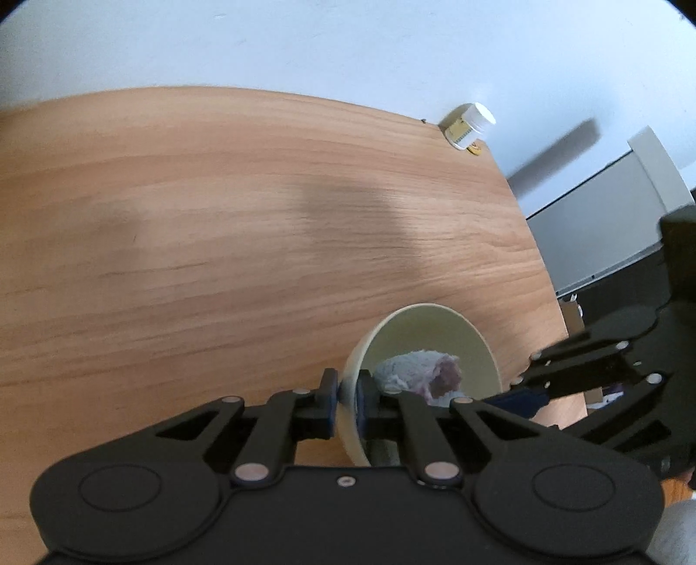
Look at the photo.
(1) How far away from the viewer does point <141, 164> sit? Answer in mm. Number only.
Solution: 190
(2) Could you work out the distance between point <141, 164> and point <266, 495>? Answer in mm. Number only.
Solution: 244
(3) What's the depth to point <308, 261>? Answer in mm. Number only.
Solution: 238
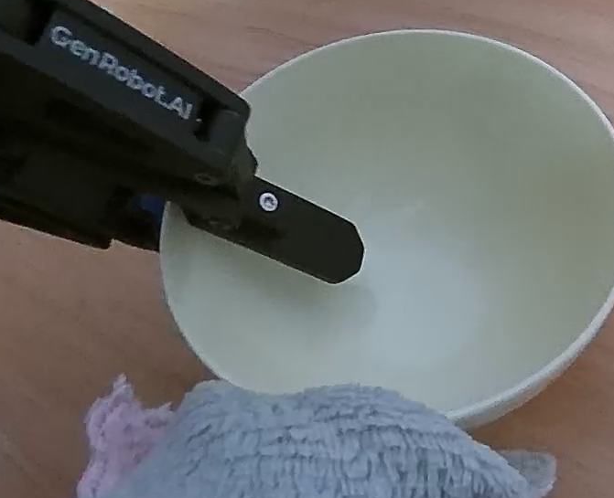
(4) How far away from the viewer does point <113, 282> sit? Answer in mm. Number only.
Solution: 263
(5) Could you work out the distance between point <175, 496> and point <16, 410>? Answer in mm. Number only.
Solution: 196
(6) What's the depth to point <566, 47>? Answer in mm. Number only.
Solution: 238
